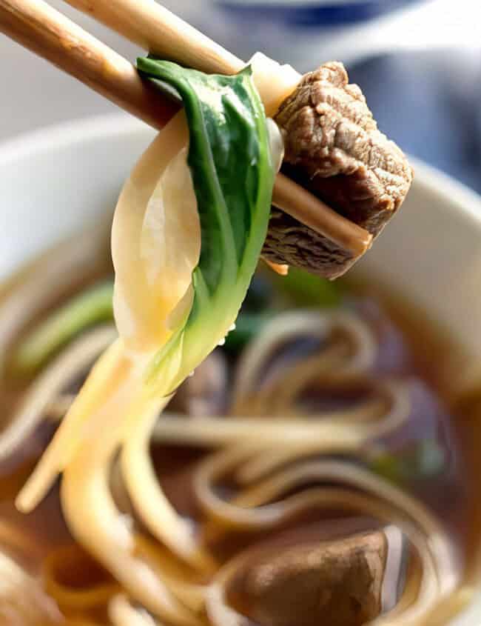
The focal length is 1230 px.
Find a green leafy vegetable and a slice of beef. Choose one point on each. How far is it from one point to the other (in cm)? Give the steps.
Green leafy vegetable: at (220, 206), depth: about 20.3 cm
Slice of beef: at (334, 168), depth: about 20.7 cm
Difference across the image: about 2.0 cm
Depth difference = 20.7 - 20.3 = 0.4 cm
Total distance = sqrt(difference across the image^2 + depth difference^2) = sqrt(2.0^2 + 0.4^2) = 2.0 cm
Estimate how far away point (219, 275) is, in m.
0.209
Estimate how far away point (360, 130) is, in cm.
21.1
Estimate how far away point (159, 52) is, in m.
0.207
